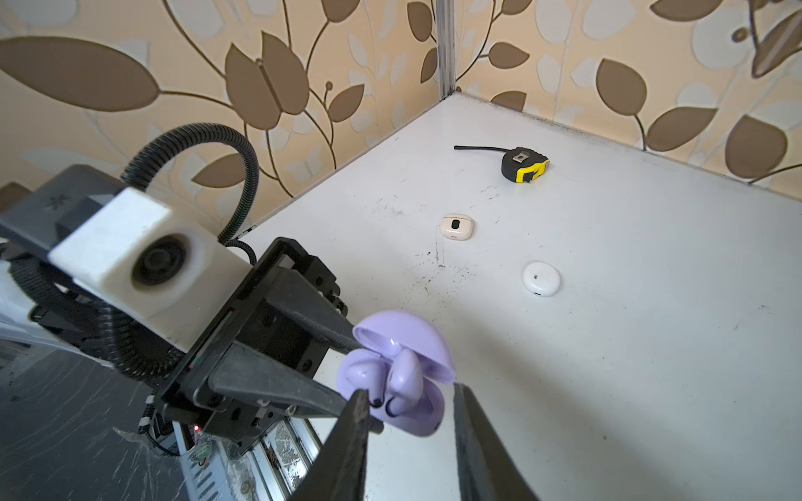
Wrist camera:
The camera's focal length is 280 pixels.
### How much reach is still needed along the approach axis to get level with the lilac earbud near x=405, y=378? Answer in cm. Tell me briefly.
About 1.3 cm.

